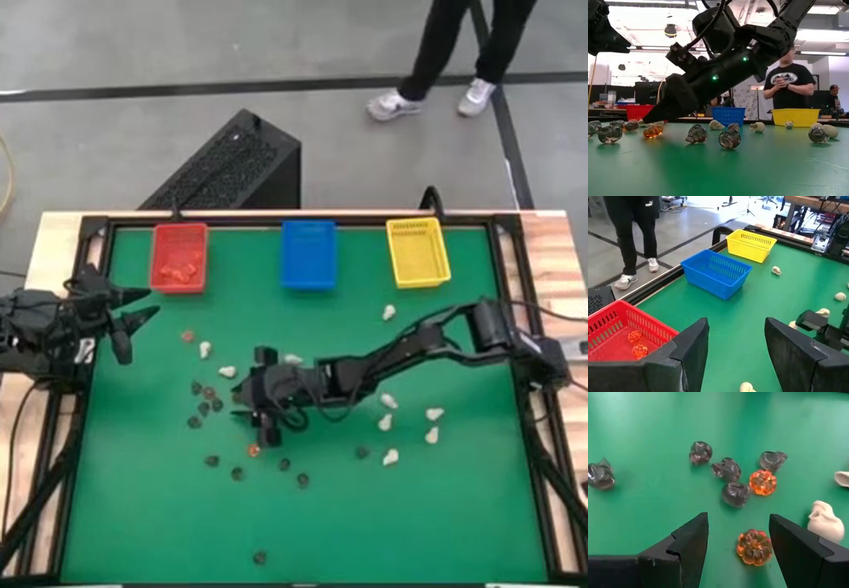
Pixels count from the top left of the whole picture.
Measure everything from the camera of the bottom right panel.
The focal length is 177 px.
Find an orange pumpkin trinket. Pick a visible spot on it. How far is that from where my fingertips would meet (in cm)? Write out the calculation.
Where the fingertips would meet: pixel (741, 520), depth: about 10.9 cm
Orange pumpkin trinket: pixel (754, 547), depth: about 11.3 cm
Forward = object depth - fingertip depth = 11.3 - 10.9 = 0.4 cm
Right of the fingertips: about 0.9 cm
Down from the fingertips: about 1.8 cm
Straight-line distance = sqrt(forward^2 + right^2 + down^2) = sqrt(0.4^2 + 0.9^2 + 1.8^2) = 2.1 cm
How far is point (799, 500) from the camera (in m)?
0.152
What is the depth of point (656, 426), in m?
0.196
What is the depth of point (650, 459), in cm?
16.4
